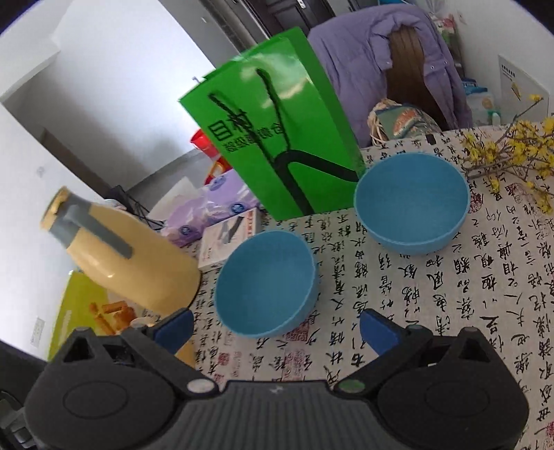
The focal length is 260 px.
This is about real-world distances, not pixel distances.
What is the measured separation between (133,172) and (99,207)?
144.12 inches

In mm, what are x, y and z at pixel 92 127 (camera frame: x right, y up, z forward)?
(-2520, 1674, 2534)

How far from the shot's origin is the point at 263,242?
366mm

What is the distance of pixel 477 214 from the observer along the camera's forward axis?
0.278 metres

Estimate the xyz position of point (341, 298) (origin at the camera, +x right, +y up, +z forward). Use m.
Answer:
(0.085, -0.064, 0.330)

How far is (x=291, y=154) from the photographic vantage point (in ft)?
1.095

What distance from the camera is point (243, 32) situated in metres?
2.690

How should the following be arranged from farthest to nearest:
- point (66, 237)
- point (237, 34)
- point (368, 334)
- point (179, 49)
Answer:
point (237, 34)
point (179, 49)
point (66, 237)
point (368, 334)

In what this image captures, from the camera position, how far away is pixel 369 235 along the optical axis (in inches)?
14.01

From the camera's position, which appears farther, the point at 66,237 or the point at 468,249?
the point at 66,237

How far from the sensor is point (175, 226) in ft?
1.741

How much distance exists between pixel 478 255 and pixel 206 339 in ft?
1.411

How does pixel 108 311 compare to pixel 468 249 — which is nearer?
pixel 468 249

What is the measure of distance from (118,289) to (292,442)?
1.508 ft

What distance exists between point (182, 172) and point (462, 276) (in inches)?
125.64

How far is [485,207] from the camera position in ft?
0.898

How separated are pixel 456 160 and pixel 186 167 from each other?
122.18 inches

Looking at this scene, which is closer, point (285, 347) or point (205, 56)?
point (285, 347)

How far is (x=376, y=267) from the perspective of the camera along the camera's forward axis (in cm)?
32.7

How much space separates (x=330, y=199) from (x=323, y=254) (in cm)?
8.9

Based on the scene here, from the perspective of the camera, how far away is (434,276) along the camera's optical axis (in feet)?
0.907

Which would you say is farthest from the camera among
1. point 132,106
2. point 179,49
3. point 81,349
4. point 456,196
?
point 132,106

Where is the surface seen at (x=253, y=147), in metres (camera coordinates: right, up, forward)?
(-0.033, 0.142, 0.337)
